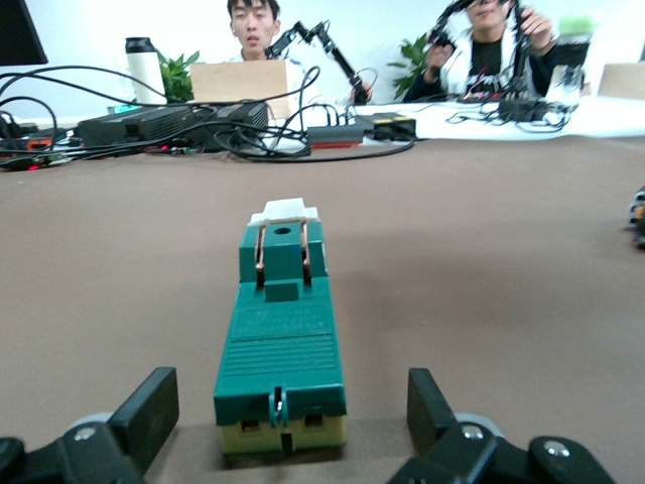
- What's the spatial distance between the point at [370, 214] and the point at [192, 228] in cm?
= 15.6
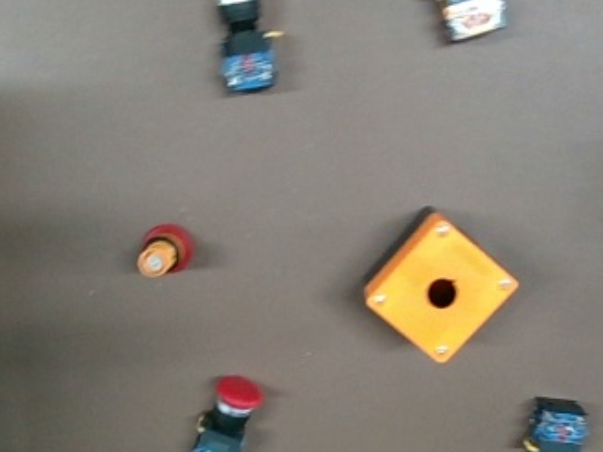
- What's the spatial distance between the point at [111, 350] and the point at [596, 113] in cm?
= 41.3
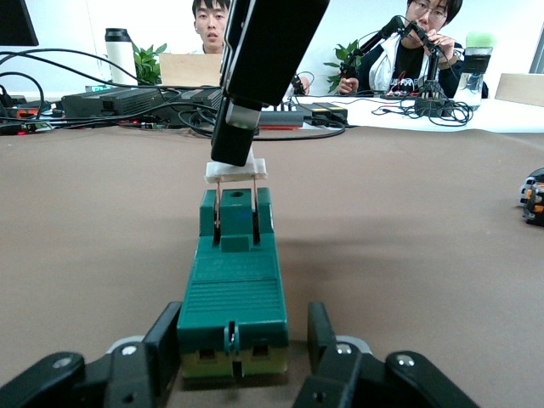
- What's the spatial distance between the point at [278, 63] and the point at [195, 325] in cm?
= 11.9
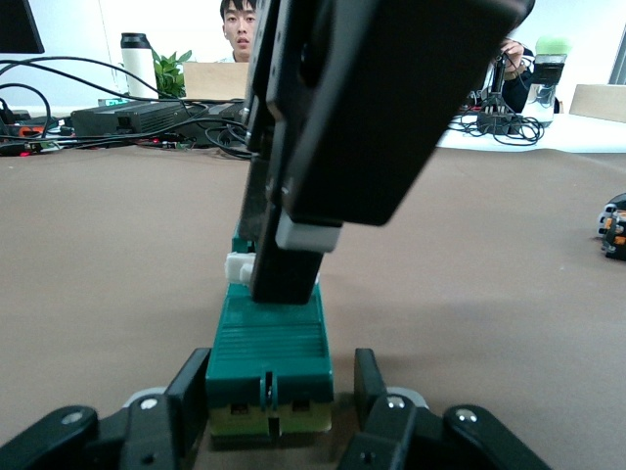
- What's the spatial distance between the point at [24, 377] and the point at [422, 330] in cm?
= 18.5
